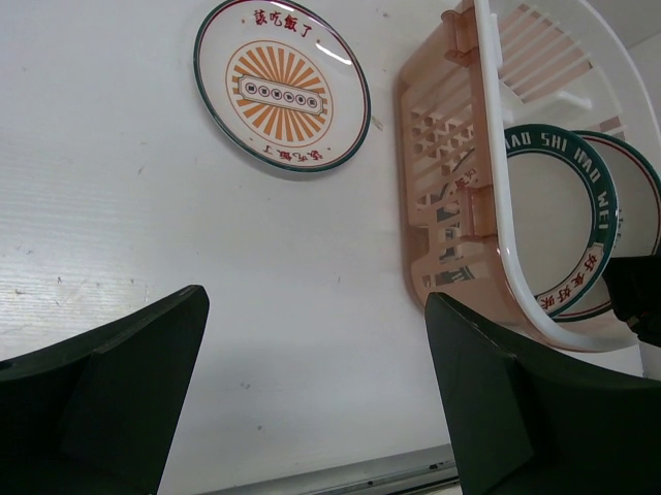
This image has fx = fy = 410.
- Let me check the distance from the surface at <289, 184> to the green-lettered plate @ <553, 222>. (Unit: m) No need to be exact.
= 0.26
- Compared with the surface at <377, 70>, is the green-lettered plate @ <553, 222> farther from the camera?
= No
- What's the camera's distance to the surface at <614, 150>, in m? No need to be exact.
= 0.37
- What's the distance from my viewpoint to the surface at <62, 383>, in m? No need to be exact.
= 0.07
